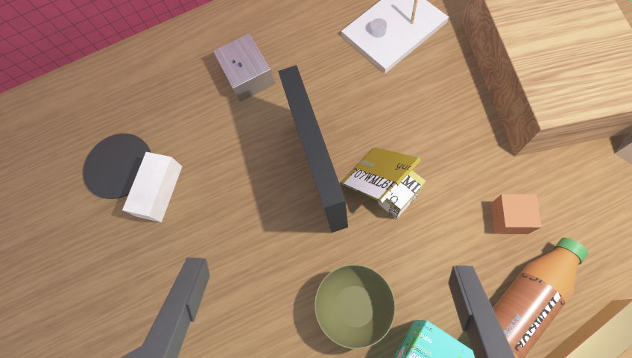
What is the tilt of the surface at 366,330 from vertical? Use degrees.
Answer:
~45°
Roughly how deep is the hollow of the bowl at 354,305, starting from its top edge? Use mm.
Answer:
~43 millimeters
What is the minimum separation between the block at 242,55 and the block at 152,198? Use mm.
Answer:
~126 millimeters
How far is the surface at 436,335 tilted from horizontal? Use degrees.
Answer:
~0°
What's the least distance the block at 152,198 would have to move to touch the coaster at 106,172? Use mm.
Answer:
~7 millimeters
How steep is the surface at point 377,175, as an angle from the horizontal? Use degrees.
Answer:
~44°
